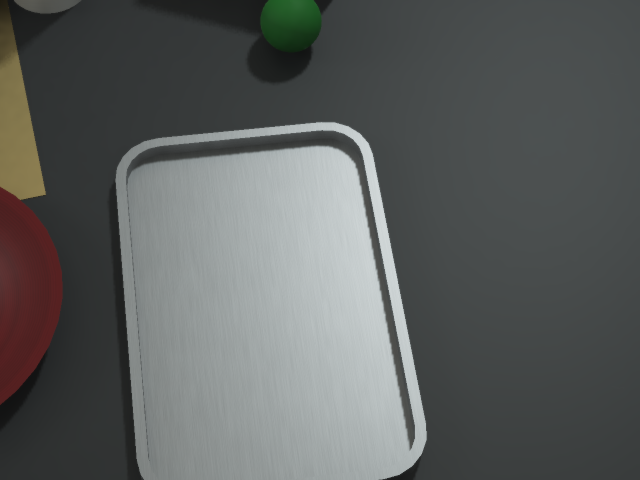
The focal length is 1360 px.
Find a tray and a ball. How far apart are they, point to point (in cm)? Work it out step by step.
Tray: pixel (265, 309), depth ≈ 84.9 cm
Ball: pixel (291, 24), depth ≈ 92.8 cm
Difference in the image plane ≈ 19.1 cm
Depth difference = 92.8 - 84.9 = 7.9 cm
Distance = sqrt(difference in the image plane^2 + depth difference^2) = sqrt(19.1^2 + 7.9^2) = 20.7 cm
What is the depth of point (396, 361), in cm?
83.3
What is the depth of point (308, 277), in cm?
86.2
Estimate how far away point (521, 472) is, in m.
0.800
